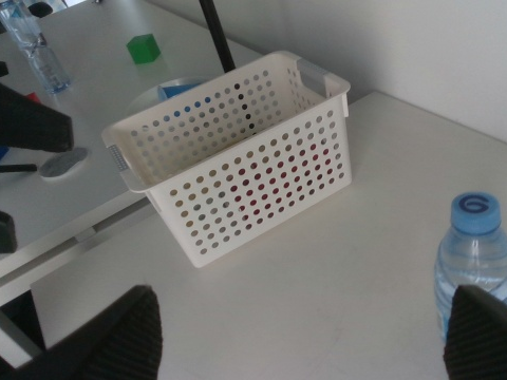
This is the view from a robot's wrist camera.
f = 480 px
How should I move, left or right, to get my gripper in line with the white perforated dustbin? left
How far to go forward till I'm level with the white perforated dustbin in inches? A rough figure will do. 16
